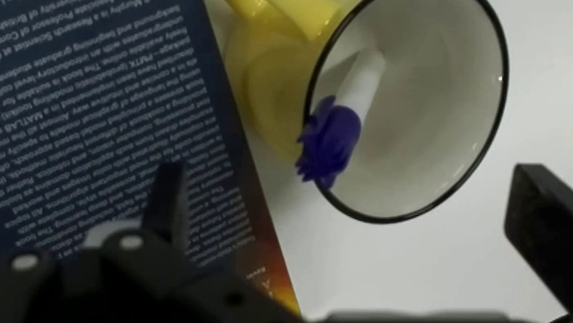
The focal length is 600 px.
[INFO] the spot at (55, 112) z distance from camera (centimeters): 20.4
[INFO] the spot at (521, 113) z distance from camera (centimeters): 39.4
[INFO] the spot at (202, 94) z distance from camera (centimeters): 22.8
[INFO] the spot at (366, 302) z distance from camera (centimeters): 38.1
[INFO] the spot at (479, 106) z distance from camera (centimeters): 25.6
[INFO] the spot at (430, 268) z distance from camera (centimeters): 40.0
